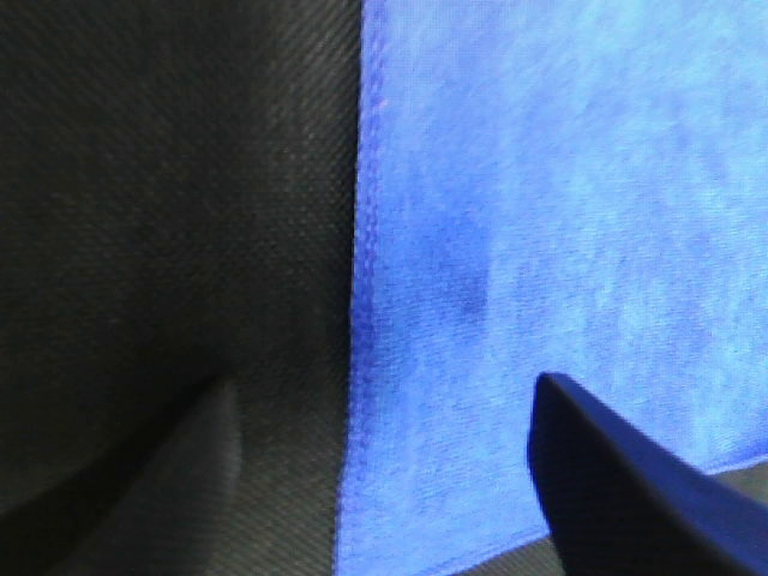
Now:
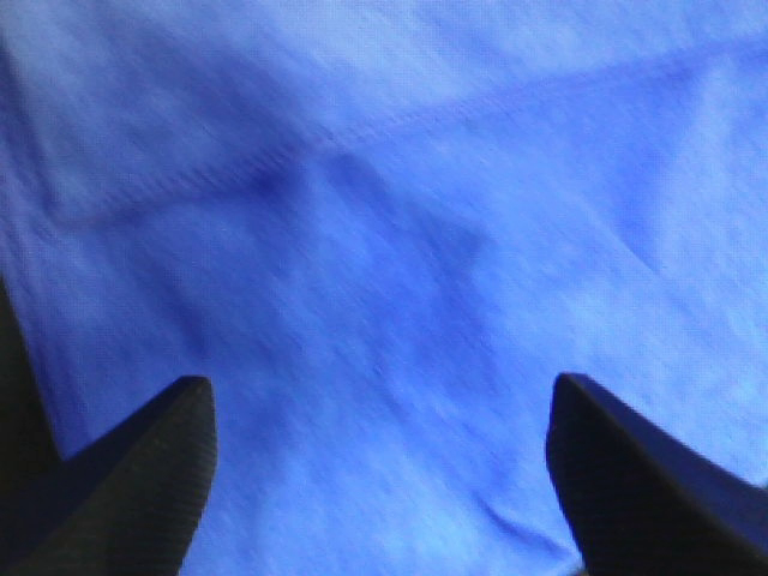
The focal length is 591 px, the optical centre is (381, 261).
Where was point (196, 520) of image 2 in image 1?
on the gripper
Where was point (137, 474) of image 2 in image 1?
on the gripper
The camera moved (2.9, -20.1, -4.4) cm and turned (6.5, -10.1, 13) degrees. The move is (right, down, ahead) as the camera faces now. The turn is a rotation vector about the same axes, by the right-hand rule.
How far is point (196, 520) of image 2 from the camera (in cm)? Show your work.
In image 1: it moves with the camera, so can't triangulate
Depth by eye ≈ 11.0 cm
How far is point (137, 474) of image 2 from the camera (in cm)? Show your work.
In image 1: it moves with the camera, so can't triangulate
Depth by eye ≈ 8.5 cm
